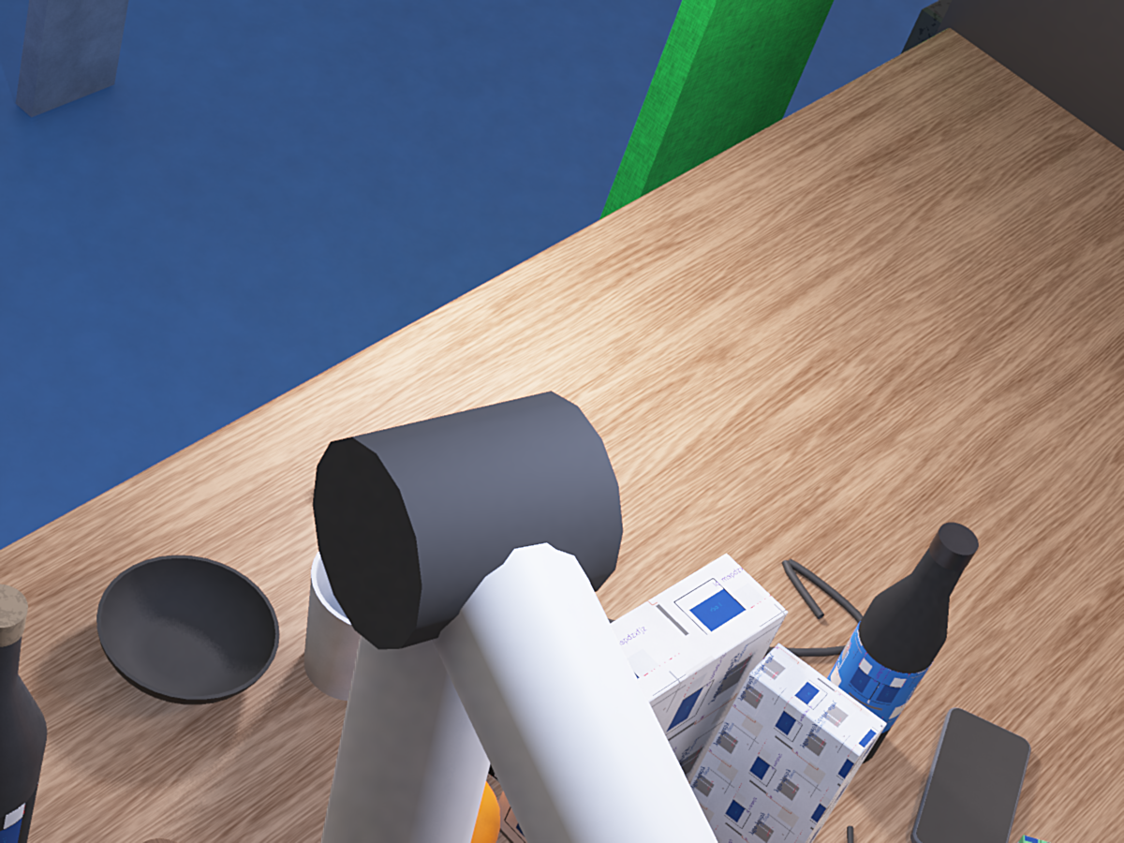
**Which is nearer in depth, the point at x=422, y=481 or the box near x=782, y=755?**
The point at x=422, y=481

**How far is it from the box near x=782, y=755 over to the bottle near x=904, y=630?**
15 cm

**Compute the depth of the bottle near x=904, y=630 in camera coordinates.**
159 cm

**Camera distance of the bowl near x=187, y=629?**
161 cm

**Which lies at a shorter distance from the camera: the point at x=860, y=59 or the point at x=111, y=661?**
The point at x=111, y=661

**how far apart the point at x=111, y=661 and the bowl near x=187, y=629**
8 cm

